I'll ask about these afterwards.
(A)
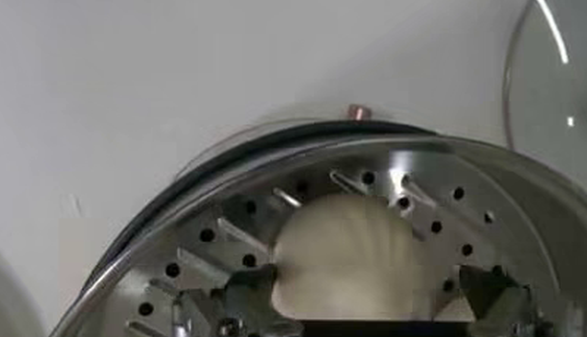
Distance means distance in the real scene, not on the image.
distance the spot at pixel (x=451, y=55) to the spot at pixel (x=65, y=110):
30 cm
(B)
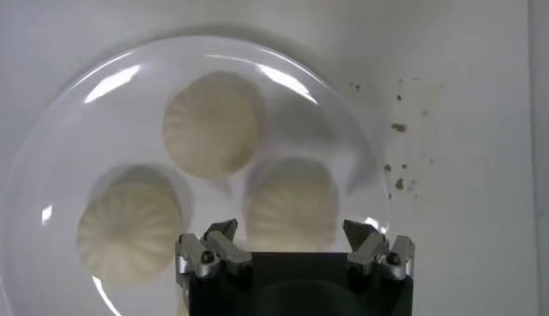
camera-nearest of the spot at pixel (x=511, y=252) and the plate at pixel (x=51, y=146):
The plate at pixel (x=51, y=146)
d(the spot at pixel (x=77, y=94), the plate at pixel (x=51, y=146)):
5 cm
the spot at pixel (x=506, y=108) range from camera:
29 cm
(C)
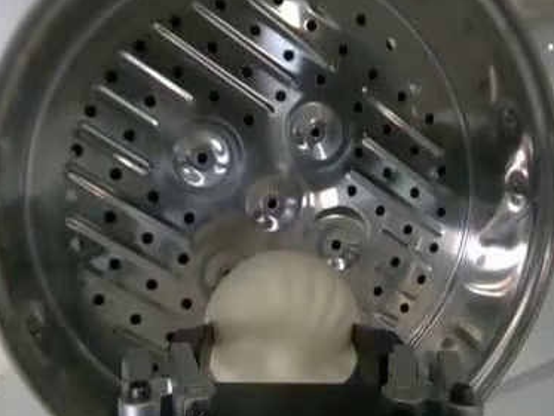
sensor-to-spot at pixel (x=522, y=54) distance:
26 cm
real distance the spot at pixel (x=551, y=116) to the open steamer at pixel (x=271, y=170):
16 cm
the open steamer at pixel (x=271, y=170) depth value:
30 cm
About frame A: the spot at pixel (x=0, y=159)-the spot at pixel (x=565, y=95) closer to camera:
The spot at pixel (x=0, y=159)
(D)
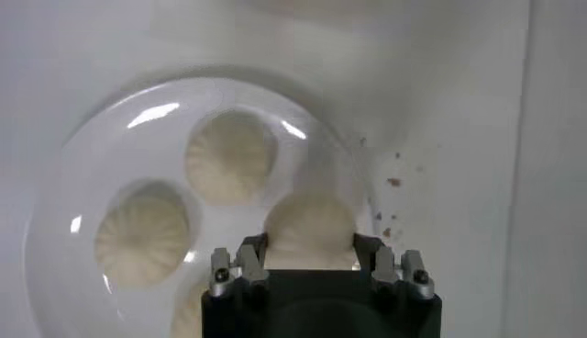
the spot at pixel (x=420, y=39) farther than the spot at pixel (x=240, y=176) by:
5 cm
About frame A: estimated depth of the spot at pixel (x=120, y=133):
37 cm
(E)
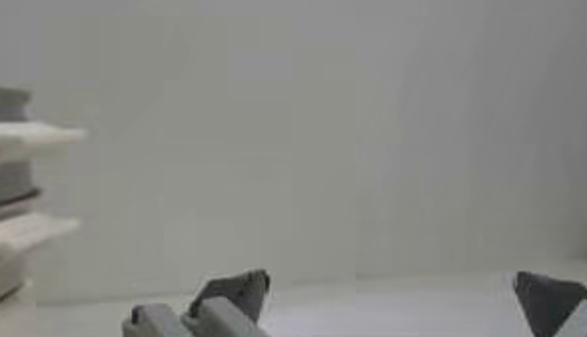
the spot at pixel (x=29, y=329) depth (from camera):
47 cm
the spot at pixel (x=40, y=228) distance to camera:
43 cm
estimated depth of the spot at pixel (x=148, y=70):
74 cm
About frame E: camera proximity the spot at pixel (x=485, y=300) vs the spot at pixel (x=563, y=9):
The spot at pixel (x=485, y=300)
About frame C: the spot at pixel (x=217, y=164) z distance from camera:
29 cm
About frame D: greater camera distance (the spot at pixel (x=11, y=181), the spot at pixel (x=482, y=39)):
The spot at pixel (x=482, y=39)
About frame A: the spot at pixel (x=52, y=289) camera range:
38 cm
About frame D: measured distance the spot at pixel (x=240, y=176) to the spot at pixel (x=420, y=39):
25 cm
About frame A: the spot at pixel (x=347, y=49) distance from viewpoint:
38 cm
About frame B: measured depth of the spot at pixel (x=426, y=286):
28 cm
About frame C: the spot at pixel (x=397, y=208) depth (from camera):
32 cm
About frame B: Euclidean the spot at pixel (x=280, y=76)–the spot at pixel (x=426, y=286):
25 cm
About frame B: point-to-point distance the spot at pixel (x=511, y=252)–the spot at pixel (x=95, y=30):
46 cm
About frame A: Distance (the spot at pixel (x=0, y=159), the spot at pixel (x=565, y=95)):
46 cm
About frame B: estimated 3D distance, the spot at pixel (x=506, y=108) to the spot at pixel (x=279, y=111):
24 cm
